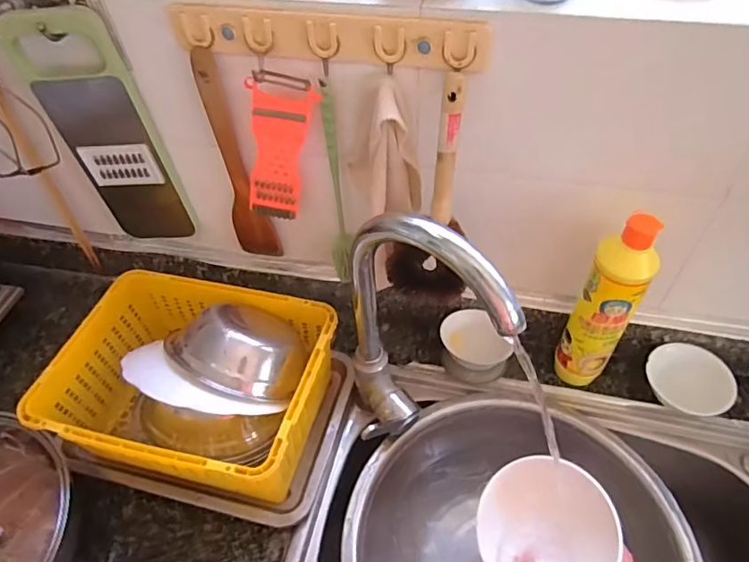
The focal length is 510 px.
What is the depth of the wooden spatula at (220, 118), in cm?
58.8
